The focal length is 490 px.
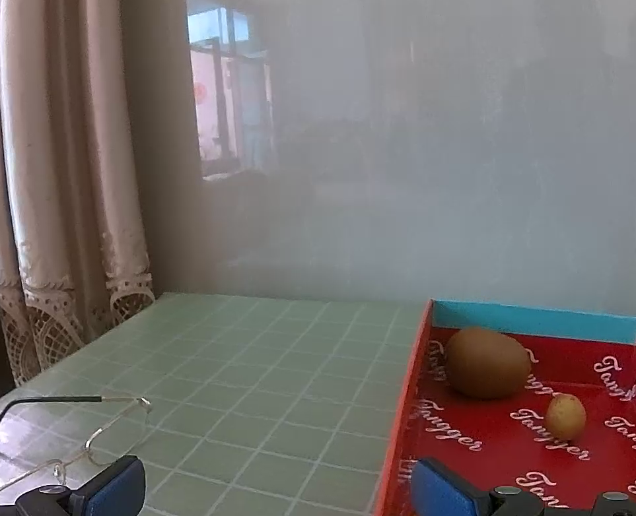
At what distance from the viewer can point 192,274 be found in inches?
24.70

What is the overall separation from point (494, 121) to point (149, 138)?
41.5 cm

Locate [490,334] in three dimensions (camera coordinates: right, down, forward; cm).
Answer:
(11.4, 4.7, 31.0)

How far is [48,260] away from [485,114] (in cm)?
50.7

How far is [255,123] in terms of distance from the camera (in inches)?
21.85

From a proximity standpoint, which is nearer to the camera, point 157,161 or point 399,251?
point 399,251

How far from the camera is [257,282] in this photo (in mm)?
598

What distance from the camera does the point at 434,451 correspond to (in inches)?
10.27

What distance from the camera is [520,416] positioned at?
11.45 inches

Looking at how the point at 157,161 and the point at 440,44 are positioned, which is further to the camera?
the point at 157,161

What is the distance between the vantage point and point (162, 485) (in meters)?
0.237

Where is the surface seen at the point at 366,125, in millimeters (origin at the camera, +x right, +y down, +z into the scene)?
(53, -142, 514)

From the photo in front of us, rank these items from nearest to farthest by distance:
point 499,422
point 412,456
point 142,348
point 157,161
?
point 412,456
point 499,422
point 142,348
point 157,161

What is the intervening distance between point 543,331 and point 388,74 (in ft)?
1.002

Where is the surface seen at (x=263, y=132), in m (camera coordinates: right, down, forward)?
(-0.059, -0.144, 0.554)

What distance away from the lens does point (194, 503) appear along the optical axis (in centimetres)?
22.4

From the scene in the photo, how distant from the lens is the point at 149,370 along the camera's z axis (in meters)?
0.379

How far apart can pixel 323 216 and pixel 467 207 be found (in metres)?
0.158

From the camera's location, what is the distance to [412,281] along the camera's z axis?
1.749ft

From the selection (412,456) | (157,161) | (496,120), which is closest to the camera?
(412,456)

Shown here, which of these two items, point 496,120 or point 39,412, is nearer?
point 39,412

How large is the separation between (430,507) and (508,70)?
0.454 m

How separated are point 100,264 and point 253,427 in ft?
1.287
